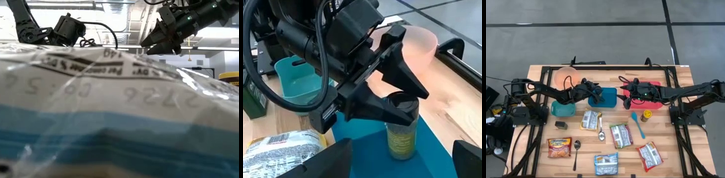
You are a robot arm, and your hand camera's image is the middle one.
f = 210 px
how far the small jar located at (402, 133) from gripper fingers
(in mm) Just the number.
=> 173
